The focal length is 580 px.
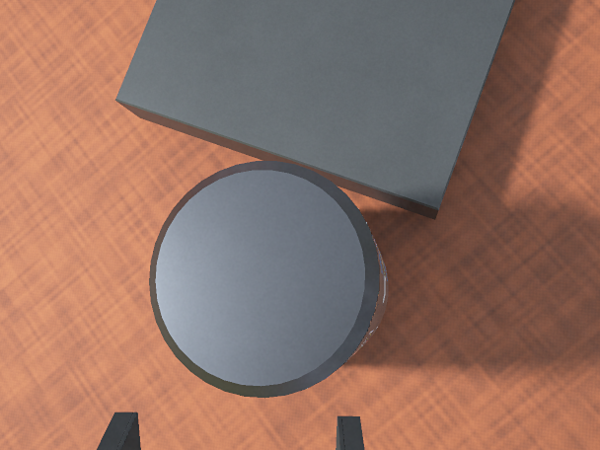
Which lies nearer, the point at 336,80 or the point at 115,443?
the point at 115,443

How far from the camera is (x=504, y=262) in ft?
0.886

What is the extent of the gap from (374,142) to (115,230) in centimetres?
14.5

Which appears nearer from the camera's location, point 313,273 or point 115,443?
point 115,443

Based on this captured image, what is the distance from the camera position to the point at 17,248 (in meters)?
0.316

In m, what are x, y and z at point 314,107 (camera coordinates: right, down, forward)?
(0.007, -0.054, 0.266)

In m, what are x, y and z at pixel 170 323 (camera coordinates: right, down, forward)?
(-0.040, 0.030, 0.180)

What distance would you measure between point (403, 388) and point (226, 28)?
0.191 meters

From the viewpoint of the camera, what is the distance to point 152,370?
293 millimetres

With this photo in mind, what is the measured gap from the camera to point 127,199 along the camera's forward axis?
1.011ft

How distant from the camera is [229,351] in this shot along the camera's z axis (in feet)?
0.575

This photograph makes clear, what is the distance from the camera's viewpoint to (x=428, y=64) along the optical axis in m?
0.260

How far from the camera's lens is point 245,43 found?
0.909ft

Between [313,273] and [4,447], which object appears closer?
[313,273]

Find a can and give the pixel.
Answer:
(266, 279)

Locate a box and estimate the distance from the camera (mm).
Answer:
(325,79), 267 mm

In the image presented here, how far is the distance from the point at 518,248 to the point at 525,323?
0.035 metres

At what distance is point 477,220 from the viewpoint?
27.5 cm

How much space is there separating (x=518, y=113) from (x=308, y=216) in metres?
0.153
